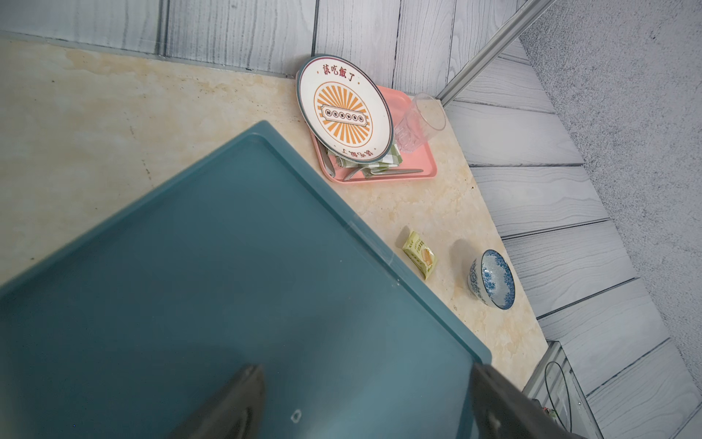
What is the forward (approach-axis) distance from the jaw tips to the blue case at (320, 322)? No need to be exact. 1 inch
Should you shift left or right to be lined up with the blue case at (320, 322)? left
